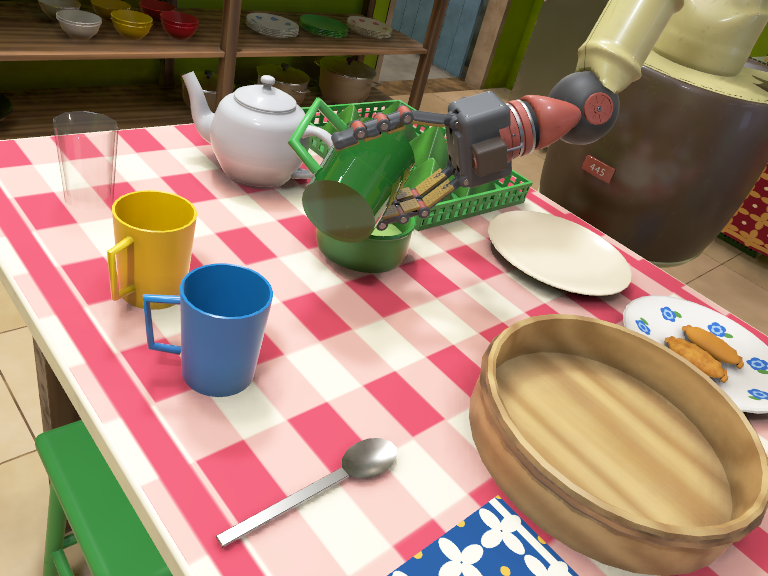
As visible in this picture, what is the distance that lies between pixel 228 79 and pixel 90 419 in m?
2.001

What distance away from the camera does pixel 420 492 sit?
55.7 centimetres

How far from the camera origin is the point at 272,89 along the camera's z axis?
34.75 inches

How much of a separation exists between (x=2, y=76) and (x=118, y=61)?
423 mm

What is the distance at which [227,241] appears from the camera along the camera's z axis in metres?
0.796

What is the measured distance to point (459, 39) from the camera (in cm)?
414.5

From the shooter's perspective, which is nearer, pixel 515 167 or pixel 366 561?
pixel 366 561

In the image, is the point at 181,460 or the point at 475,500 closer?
the point at 181,460

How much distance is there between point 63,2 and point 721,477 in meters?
2.390

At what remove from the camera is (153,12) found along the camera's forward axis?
7.507 feet

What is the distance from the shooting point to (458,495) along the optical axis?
564mm

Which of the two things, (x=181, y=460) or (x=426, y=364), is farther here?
(x=426, y=364)

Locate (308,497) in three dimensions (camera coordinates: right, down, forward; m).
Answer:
(-0.062, 0.171, 0.521)

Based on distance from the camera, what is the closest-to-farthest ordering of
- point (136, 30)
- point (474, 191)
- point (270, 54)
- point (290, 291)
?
point (290, 291)
point (474, 191)
point (136, 30)
point (270, 54)

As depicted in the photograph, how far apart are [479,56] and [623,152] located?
10.700 feet

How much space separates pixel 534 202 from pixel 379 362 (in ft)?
1.801

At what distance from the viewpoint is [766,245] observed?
2.834 meters

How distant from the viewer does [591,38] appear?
0.720 meters

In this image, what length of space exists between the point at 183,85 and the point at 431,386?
221.0cm

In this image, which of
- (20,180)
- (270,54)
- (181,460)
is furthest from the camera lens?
(270,54)

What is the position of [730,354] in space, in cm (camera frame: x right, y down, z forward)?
(44.4, 8.5, 81.7)

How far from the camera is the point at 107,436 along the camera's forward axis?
530 millimetres

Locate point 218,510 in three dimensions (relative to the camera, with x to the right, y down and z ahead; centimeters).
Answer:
(-12.9, 17.4, 49.9)
